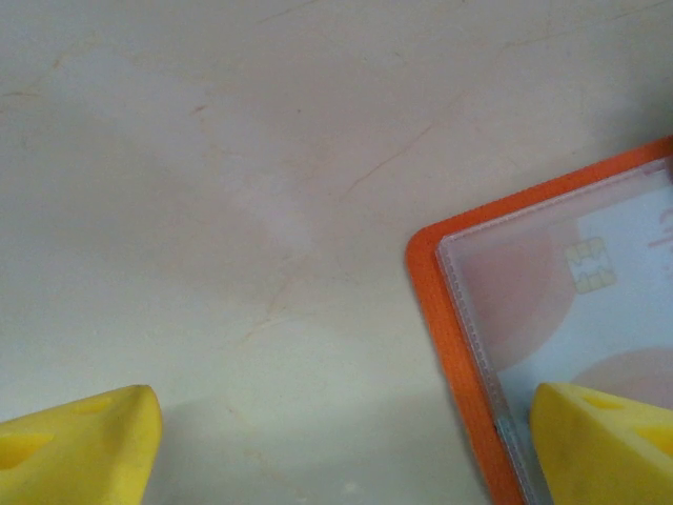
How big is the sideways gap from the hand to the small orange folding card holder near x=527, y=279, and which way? right: 45 mm
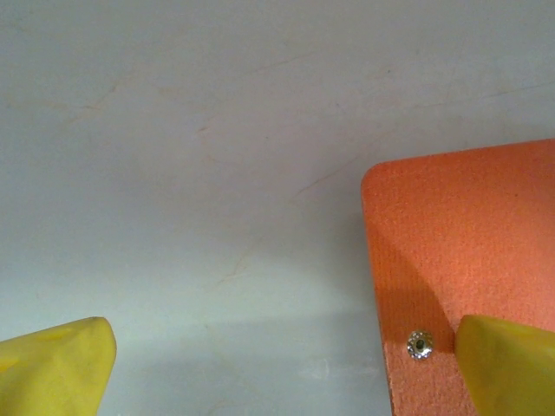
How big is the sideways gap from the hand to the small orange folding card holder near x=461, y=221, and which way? right: 49 mm
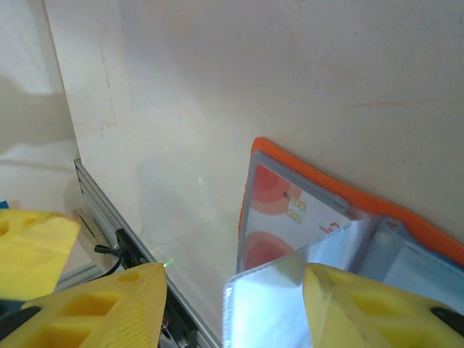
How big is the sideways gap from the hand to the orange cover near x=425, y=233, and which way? right: 64 mm
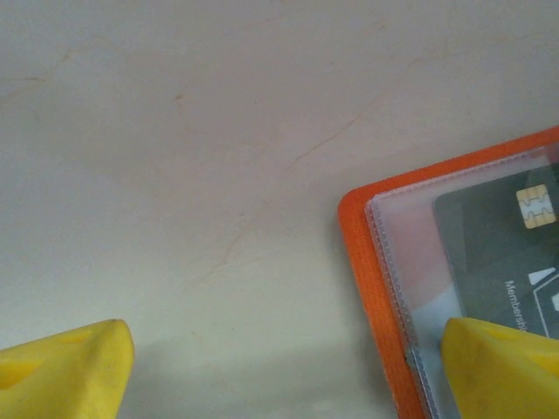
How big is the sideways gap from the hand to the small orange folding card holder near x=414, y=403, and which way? right: 40 mm
